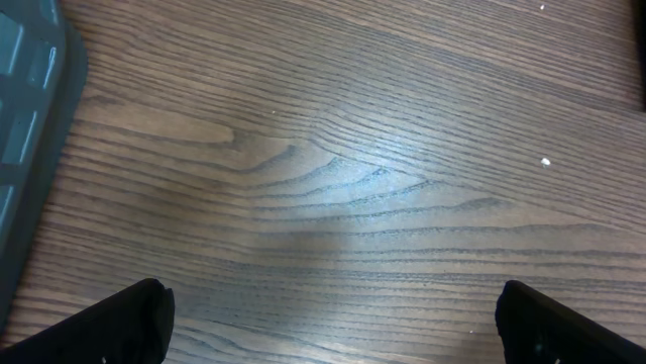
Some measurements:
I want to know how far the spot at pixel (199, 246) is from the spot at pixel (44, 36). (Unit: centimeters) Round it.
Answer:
Just about 13 centimeters.
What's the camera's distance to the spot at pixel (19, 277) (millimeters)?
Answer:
Its depth is about 194 millimeters.
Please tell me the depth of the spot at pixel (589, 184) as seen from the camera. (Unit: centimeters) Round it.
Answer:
24 centimeters from the camera.
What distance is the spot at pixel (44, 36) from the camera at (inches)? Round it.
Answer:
The depth is 6 inches.
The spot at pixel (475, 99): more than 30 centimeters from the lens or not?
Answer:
No
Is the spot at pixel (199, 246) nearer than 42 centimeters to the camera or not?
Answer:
Yes
